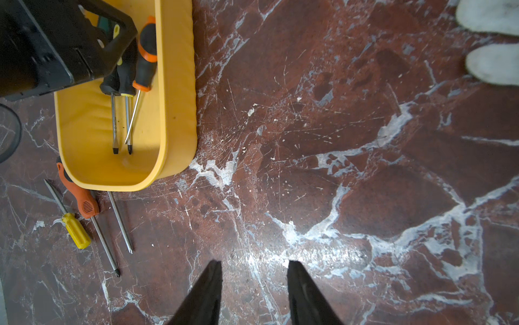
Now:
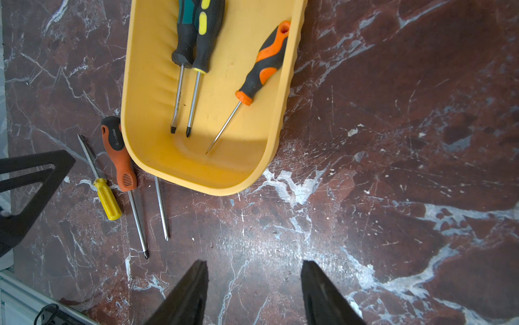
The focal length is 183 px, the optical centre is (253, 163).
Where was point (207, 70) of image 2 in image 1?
[133, 93]
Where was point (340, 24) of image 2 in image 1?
[222, 29]
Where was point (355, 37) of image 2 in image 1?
[235, 36]
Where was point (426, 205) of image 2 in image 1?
[317, 156]
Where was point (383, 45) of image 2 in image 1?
[255, 37]
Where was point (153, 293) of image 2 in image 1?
[130, 309]
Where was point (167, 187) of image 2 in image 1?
[123, 204]
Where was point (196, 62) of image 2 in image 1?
[121, 88]
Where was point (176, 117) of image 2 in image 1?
[117, 139]
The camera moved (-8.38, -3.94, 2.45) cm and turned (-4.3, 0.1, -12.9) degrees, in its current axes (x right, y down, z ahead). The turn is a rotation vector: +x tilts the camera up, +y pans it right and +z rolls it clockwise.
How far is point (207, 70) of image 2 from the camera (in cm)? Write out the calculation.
Same point in image 1: (133, 93)
Lens distortion: small, but non-square pixels can throw off triangulation
Depth ≈ 21.4 cm
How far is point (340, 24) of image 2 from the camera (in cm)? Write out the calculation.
Same point in image 1: (222, 29)
Lens distortion: small, but non-square pixels can throw off triangulation
Depth ≈ 17.3 cm
